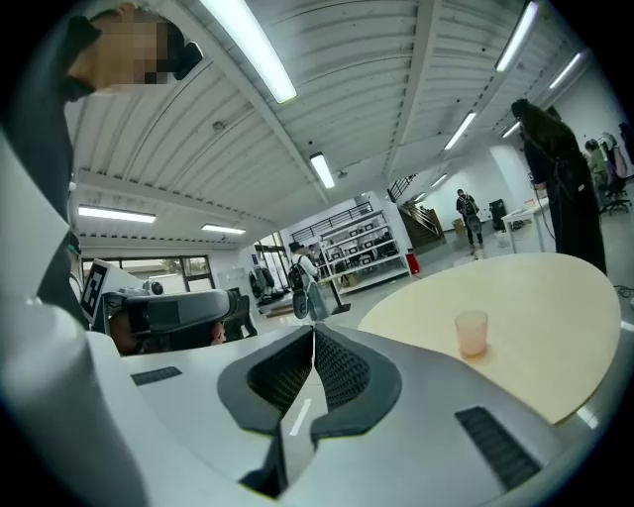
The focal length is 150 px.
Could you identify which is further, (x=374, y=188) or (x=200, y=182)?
(x=374, y=188)

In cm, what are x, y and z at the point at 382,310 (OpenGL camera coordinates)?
(36.5, -32.1, -72.2)

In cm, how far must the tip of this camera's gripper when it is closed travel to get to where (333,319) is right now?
285.9

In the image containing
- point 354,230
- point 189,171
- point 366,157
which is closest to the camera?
point 189,171

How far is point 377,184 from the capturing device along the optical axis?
404.6 cm

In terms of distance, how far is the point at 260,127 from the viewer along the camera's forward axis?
1.532m

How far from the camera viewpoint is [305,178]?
3117 millimetres

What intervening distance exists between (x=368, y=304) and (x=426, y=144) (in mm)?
4074

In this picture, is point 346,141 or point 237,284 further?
point 237,284

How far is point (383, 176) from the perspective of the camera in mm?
3965

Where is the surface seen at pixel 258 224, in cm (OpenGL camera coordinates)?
(-170.9, 78.9, -438.1)

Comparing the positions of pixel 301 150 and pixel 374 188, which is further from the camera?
pixel 374 188

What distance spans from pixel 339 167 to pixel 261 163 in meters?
1.741

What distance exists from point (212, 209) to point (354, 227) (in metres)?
3.432

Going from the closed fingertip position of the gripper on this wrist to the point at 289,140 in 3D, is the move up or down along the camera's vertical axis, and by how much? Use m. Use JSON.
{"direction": "up", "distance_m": 1.507}

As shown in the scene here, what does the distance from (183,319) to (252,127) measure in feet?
7.309

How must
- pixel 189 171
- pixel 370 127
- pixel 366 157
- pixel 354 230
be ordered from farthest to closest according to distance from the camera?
pixel 354 230 > pixel 366 157 > pixel 370 127 > pixel 189 171

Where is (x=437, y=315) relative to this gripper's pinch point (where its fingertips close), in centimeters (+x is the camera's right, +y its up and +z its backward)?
(49.7, -20.7, -36.2)

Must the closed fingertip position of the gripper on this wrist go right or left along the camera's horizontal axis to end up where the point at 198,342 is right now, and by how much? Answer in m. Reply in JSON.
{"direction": "left", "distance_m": 0.102}

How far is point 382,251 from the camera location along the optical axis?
12.840 feet

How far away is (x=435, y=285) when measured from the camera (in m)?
0.700

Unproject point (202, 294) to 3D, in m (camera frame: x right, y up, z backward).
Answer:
(-0.089, -0.036, -0.102)

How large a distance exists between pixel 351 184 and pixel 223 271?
4.811 m

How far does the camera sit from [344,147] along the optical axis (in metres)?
2.452

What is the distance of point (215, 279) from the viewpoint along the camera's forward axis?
4.310m

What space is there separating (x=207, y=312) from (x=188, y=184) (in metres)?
2.853

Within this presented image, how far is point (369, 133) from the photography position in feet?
7.238
